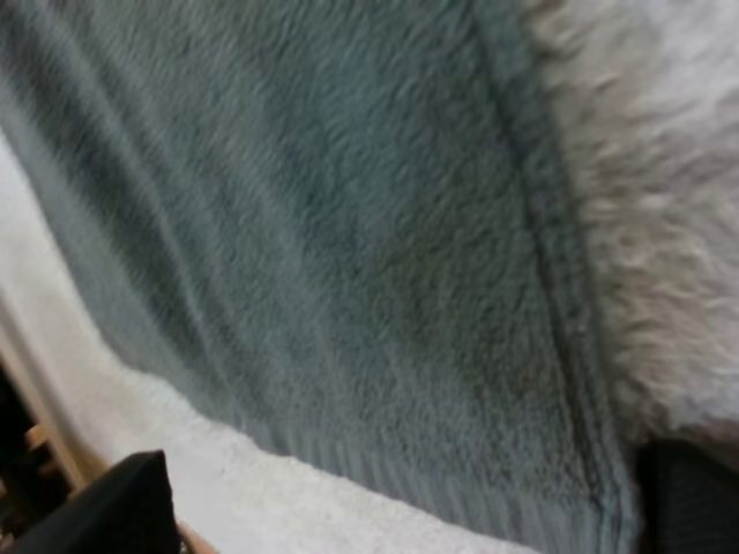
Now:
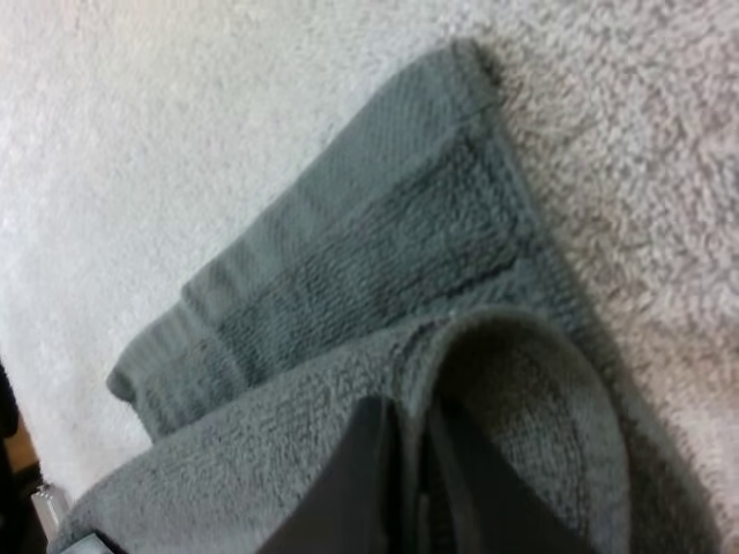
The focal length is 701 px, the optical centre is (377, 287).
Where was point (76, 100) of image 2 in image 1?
out of view
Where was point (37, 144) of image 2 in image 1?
out of view
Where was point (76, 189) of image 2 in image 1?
out of view
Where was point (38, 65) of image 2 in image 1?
out of view
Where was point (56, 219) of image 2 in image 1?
out of view
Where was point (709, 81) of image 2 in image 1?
out of view
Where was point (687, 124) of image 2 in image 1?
out of view
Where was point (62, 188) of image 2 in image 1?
out of view
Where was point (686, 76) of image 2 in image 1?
out of view
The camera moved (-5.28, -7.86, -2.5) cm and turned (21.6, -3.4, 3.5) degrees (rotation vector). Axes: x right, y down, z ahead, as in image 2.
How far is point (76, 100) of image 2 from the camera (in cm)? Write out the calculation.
In image 1: out of view, so can't triangulate
Depth ~ 29.6 cm
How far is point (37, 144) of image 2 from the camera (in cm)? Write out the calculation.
In image 1: out of view, so can't triangulate
Depth ~ 34.7 cm
